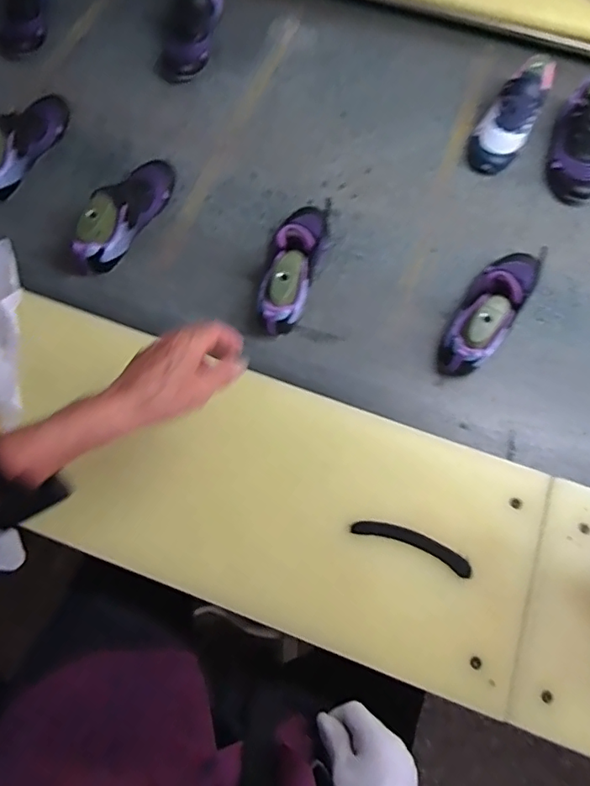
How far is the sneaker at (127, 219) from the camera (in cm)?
75.7
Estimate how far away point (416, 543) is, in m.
0.585
